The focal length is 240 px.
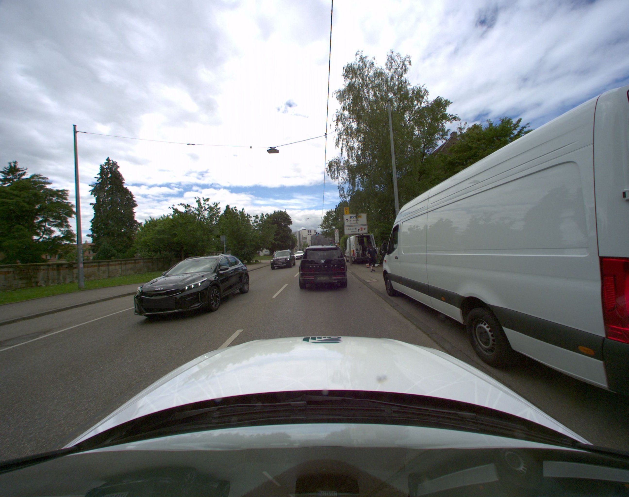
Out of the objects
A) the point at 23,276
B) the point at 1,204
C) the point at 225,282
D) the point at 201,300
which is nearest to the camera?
the point at 201,300

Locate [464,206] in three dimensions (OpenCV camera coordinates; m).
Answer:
(2.01, -0.56, 3.26)

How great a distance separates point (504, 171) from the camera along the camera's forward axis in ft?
8.42

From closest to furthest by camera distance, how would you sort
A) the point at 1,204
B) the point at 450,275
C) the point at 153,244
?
the point at 450,275, the point at 153,244, the point at 1,204

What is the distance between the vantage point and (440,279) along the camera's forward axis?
393 centimetres

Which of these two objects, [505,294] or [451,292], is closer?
[505,294]

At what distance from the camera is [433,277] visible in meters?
4.17

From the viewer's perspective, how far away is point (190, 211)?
2036cm

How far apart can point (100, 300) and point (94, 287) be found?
406 centimetres

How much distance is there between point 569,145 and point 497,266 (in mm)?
1253

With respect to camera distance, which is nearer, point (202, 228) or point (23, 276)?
point (23, 276)

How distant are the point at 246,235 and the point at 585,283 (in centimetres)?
3002

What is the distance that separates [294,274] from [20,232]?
139ft

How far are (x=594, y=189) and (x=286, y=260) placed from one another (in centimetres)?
2022

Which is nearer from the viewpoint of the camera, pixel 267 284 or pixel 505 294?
pixel 505 294

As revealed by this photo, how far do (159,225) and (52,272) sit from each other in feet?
32.0

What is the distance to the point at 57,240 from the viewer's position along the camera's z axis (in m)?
41.0

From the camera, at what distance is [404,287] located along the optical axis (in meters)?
5.83

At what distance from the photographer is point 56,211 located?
35.7 m

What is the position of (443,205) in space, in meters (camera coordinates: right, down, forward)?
(2.03, -0.67, 3.83)

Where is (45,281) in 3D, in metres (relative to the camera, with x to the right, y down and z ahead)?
(-15.22, 1.86, 13.09)

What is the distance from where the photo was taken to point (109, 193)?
41.6 m

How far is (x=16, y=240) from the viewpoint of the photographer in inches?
1217
